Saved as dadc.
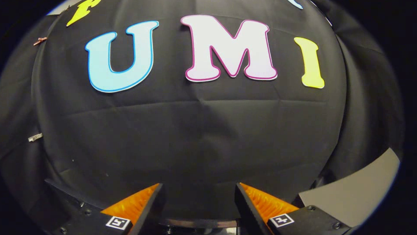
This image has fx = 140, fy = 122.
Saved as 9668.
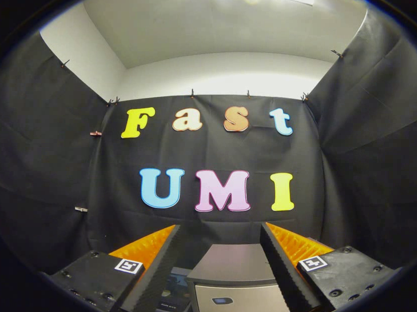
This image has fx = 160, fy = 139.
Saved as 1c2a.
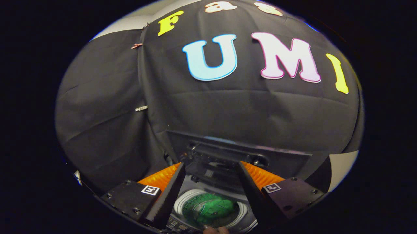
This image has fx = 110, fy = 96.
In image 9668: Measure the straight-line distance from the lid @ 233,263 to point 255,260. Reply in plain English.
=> The 3D distance between the lid @ 233,263 and point 255,260 comes to 5.8 cm.
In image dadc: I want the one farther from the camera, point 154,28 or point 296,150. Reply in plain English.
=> Comparing how far point 154,28 and point 296,150 are from the camera, the farther is point 296,150.
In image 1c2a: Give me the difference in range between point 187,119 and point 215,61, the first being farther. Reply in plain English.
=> Depth-wise, point 187,119 exceeds point 215,61 by 21.3 cm.
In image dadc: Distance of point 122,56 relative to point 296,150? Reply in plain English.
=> A string stretched from point 296,150 to point 122,56 would measure 83.3 cm.
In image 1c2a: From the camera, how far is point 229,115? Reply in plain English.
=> Relative to the camera, point 229,115 sits at a depth of 55.5 cm.
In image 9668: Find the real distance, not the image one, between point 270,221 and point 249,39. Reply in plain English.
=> The vector from point 270,221 to point 249,39 has a length of 252.1 cm.
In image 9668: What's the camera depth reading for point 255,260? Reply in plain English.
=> The z-distance from the camera to point 255,260 is 31.9 cm.
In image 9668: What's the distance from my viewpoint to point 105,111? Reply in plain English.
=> Point 105,111 appears at a camera distance of 131.9 cm.
